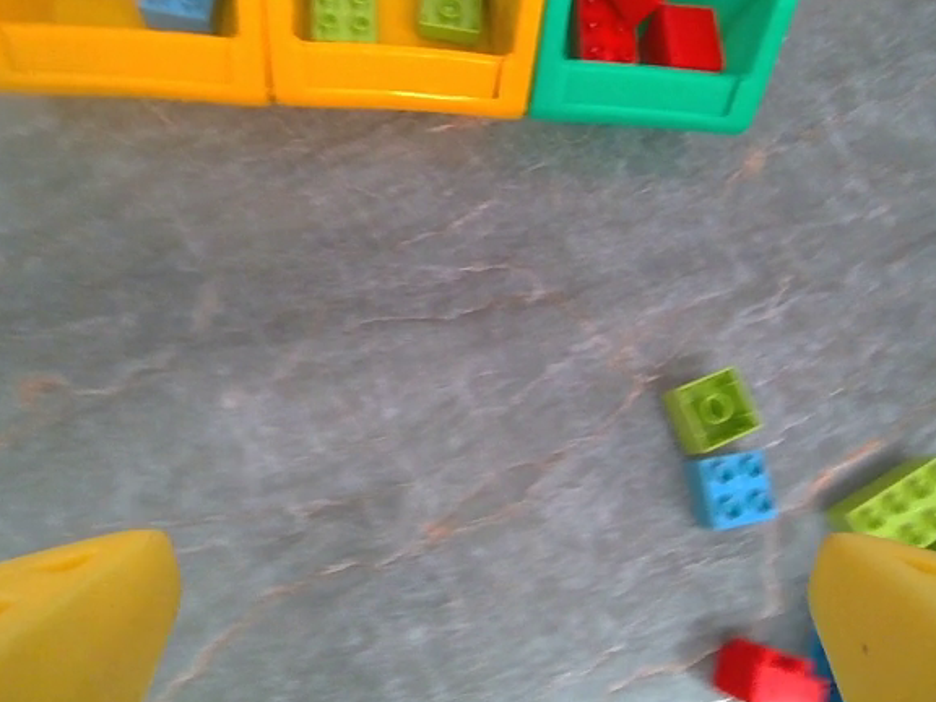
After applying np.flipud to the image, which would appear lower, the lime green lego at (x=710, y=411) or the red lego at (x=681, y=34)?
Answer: the red lego
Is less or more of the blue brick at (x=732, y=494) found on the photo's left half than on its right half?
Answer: less
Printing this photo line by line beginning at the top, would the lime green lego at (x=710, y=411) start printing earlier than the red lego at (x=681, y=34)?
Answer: no
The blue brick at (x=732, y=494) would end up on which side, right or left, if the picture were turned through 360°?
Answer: right
